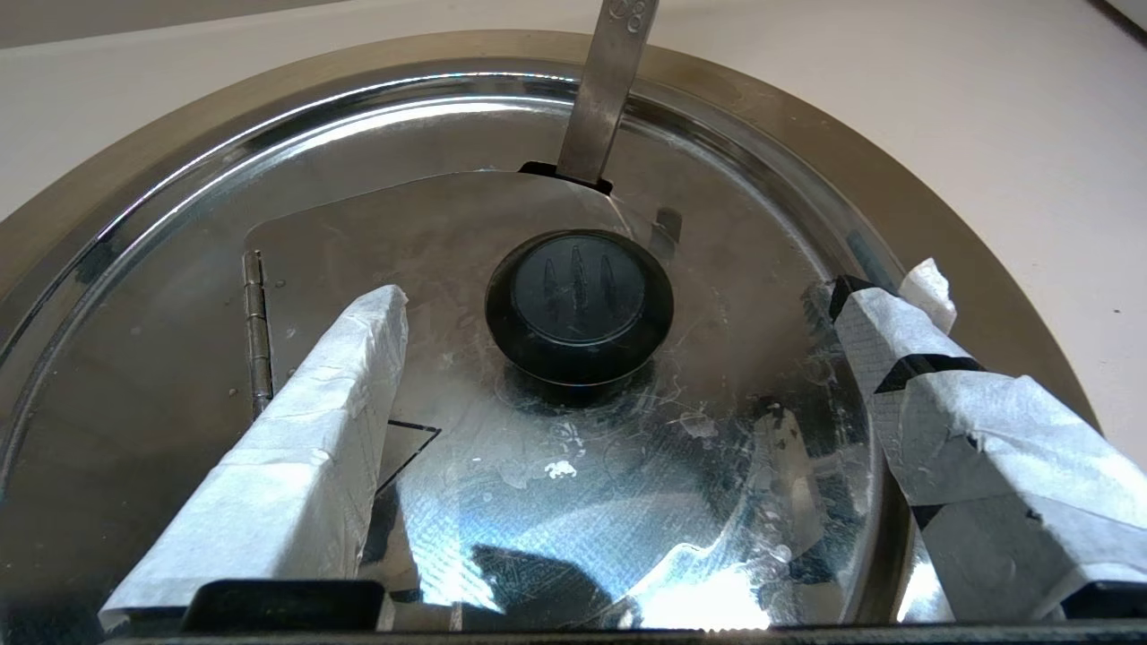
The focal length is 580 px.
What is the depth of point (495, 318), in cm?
13.6
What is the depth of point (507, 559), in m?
0.126
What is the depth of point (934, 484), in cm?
8.9
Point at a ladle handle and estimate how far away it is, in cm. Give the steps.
Pixel: (603, 64)
Endpoints: (582, 79), (627, 93)
Size in pixels = √((627 − 582)² + (93 − 79)²) = 47 px
Physical size ≈ 1.3 cm
Distance = focal length × physical size ÷ size in pixels = 580 × 1.3 ÷ 47 = 16.0 cm
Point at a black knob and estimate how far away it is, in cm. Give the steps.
Pixel: (579, 294)
Endpoints: (486, 307), (673, 307)
Size in pixels = 673 − 486 = 187 px
Physical size ≈ 4.4 cm
Distance = focal length × physical size ÷ size in pixels = 580 × 4.4 ÷ 187 = 13.6 cm
